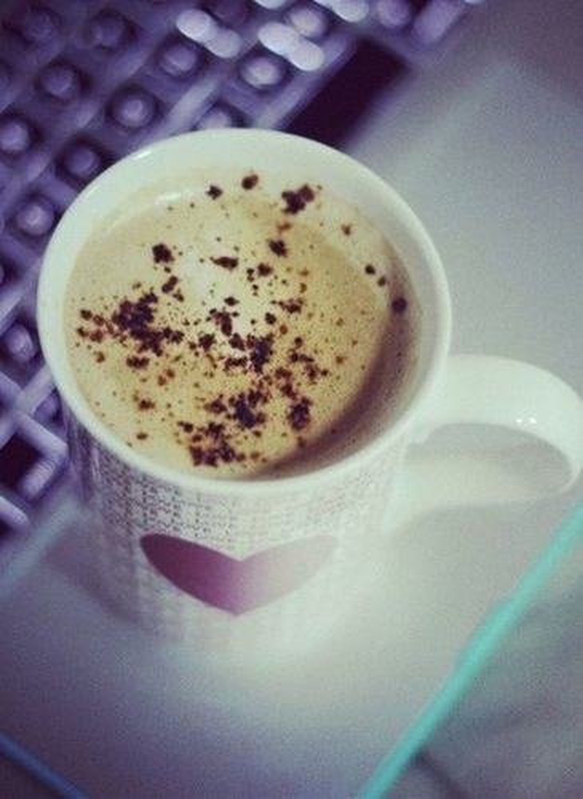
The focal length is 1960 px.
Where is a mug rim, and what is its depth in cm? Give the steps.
Position in the image: (238, 483)
Edge pixels: (37, 314), (449, 339)
Apparent span = √((449 - 37)² + (339 - 314)²) = 413 px
Real span ≈ 7.9 cm
Distance = focal length · real span / apparent span = 1960 · 7.9 / 413 = 37.5 cm
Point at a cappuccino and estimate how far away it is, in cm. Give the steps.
Position in the image: (241, 325)
Edge pixels: (66, 306), (414, 344)
Apparent span = √((414 - 66)² + (344 - 306)²) = 350 px
Real span ≈ 7.4 cm
Distance = focal length · real span / apparent span = 1960 · 7.4 / 350 = 41.4 cm
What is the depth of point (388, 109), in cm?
52.7
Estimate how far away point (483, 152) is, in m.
0.525
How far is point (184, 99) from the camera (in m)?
0.518
